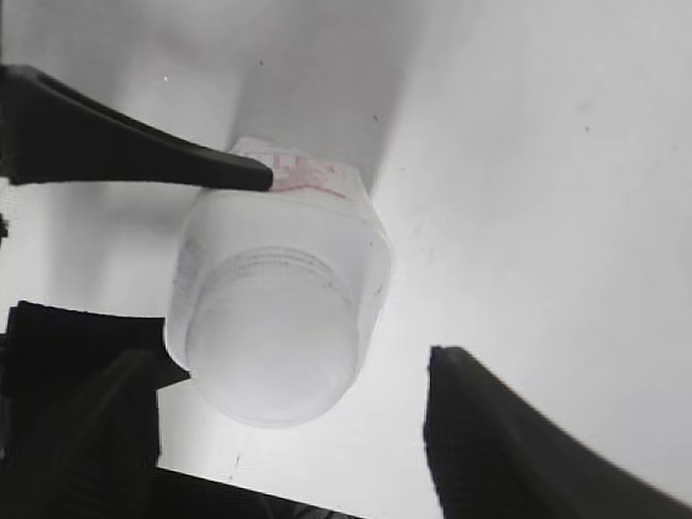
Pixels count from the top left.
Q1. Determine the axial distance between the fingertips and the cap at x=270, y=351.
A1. 0.5 in

